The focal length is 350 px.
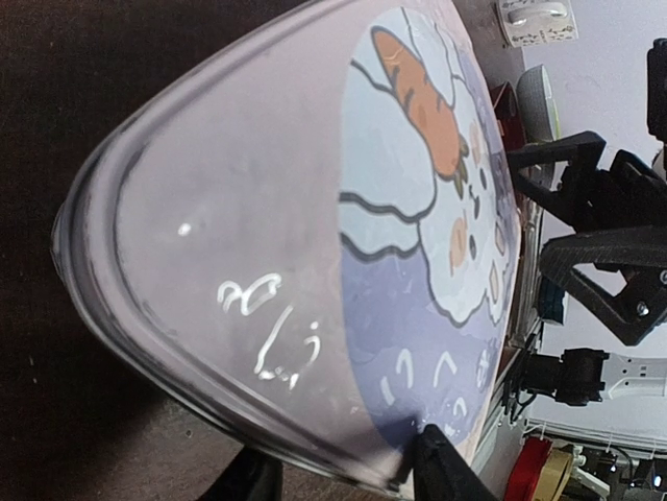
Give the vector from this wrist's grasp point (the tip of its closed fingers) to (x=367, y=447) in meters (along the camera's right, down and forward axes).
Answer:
(0.005, -0.009, -0.018)

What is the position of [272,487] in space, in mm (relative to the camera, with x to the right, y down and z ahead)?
(-19, 60, 79)

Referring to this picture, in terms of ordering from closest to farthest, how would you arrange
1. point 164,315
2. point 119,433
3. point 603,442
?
1. point 164,315
2. point 119,433
3. point 603,442

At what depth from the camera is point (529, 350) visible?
52.4 cm

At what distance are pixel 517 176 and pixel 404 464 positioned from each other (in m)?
0.184

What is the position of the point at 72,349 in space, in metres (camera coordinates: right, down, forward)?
(-0.078, 0.026, 0.078)

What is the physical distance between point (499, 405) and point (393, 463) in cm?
44.5

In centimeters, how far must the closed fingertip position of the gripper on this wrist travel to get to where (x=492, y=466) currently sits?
52.1

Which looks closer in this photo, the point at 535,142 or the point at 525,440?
the point at 535,142

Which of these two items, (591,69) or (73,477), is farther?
(591,69)

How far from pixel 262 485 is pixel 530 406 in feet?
2.738

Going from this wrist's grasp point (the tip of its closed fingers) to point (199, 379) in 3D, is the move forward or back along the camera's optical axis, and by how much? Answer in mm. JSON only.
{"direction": "back", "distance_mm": 35}

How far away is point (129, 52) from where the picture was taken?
84mm

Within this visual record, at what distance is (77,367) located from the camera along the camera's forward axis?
0.079 meters

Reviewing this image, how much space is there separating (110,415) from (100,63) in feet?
0.358

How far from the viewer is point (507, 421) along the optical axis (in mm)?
487

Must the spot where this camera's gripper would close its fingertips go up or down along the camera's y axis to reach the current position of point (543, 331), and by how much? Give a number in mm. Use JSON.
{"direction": "down", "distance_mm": 102}

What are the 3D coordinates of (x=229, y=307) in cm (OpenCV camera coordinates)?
(-2.1, 0.9, 6.4)

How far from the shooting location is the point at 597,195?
19.2 centimetres

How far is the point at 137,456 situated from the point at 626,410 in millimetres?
877

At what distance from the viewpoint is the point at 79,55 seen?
0.237 feet

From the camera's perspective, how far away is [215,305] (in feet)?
0.204

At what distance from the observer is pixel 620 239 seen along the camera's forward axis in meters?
0.116

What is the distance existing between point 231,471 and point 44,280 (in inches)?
2.80

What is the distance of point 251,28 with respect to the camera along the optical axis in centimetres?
11.8

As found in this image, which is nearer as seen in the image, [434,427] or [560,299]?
[434,427]

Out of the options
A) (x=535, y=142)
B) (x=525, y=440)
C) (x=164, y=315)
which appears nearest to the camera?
(x=164, y=315)
